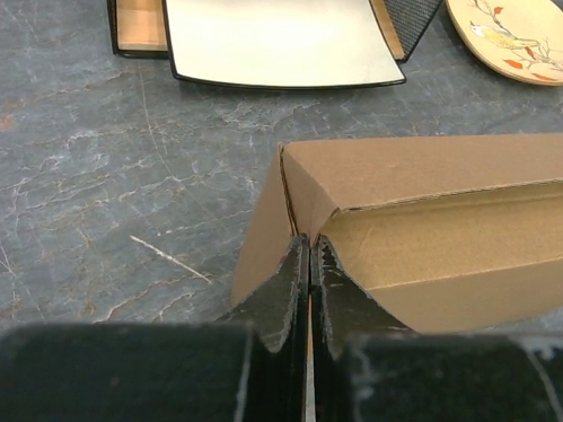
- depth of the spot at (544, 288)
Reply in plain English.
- The spot at (544, 288) sits about 8.7 in away.
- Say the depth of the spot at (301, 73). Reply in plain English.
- I'd estimate 15.5 in.
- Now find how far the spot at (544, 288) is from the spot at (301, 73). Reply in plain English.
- I get 10.5 in.
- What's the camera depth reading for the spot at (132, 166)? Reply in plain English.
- Roughly 13.9 in from the viewpoint.
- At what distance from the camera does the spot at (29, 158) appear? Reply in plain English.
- Maybe 13.4 in.
